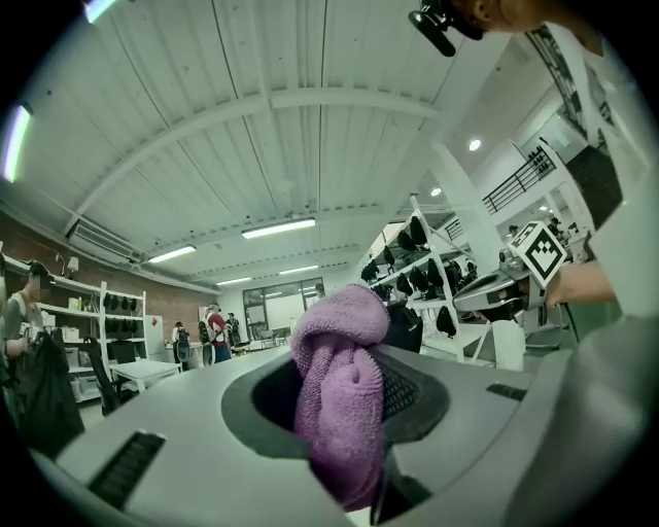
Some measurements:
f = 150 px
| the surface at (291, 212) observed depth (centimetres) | 208 |
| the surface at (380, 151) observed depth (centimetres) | 169 |
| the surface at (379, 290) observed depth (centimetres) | 241 |
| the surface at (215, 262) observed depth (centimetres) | 363 |
